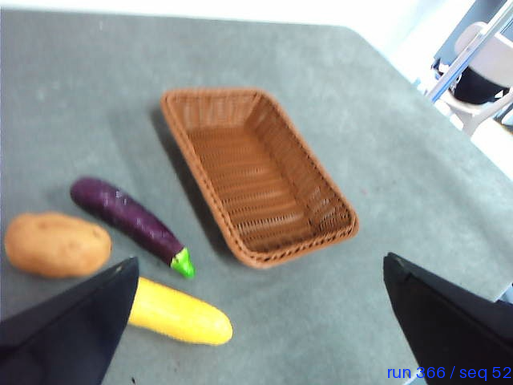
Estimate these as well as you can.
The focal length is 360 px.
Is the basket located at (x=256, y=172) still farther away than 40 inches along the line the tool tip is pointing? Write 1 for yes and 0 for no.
0
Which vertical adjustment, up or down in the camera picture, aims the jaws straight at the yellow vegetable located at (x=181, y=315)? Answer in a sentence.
In this camera frame, the fingers aim at the yellow vegetable located at (x=181, y=315) once they move down.
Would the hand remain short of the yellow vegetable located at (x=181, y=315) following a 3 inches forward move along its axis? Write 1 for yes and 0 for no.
1
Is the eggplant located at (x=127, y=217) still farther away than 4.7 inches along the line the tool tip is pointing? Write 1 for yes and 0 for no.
1
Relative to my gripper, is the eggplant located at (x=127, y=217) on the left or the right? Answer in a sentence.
Horizontally, the eggplant located at (x=127, y=217) is offset from the gripper to the left.
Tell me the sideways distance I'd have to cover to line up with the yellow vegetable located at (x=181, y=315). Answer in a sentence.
The lateral shift required before the jaws line up with the yellow vegetable located at (x=181, y=315) is 3.1 inches left.
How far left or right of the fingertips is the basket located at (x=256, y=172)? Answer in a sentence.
The left/right gap between the gripper fingers and the basket located at (x=256, y=172) measures 0.3 inches left.
